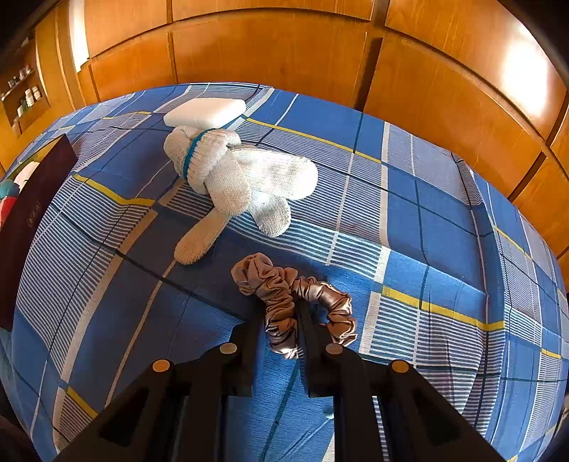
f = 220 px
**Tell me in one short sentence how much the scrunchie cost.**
I can't tell what the scrunchie cost from the photo.

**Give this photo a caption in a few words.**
Gripper above a scrunchie and gloves

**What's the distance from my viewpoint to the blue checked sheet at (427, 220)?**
17.5cm.

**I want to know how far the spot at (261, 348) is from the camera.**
8.7cm.

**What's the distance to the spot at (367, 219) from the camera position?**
16.6cm.

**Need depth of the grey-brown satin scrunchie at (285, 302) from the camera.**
11.0cm.

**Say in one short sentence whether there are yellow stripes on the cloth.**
Yes, the cloth has yellow stripes.

